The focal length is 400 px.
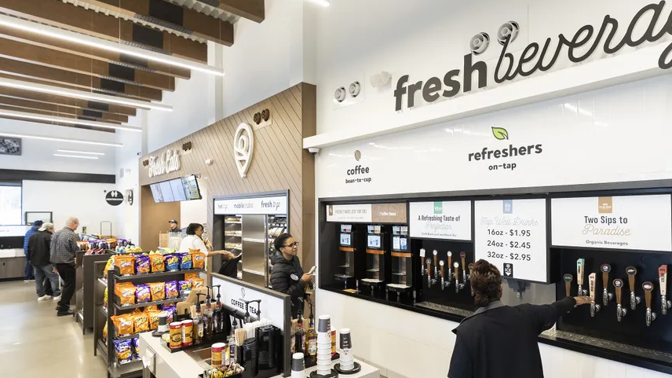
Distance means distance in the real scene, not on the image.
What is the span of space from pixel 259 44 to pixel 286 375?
18.7ft

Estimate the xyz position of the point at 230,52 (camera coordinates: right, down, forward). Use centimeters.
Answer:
(-193, -252, 789)

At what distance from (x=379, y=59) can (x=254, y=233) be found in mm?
3649

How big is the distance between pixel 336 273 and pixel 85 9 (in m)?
5.60

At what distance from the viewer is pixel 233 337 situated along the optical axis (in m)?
2.36

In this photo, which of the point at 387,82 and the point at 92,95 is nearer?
the point at 387,82

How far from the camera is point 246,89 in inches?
283

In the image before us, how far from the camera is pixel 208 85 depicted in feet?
28.1

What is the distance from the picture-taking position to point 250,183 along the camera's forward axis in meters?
6.53

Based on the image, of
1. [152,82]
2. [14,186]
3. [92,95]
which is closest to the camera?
[92,95]

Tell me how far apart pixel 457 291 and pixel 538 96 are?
1.83 metres

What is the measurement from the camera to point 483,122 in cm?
345

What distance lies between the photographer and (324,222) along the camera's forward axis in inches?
208

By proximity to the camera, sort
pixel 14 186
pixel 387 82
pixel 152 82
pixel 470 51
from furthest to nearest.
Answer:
1. pixel 14 186
2. pixel 152 82
3. pixel 387 82
4. pixel 470 51

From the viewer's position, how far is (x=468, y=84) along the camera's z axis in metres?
3.56

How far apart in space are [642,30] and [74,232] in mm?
9528

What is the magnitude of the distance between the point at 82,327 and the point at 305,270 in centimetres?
408

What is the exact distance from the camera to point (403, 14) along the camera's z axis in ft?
14.1

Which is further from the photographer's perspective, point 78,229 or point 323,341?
point 78,229

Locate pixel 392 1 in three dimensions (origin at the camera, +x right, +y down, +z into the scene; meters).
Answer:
(0.62, -2.01, 4.45)

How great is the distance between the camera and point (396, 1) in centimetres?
440

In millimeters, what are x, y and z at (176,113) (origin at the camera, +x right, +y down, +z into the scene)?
(-3865, -1811, 10385)
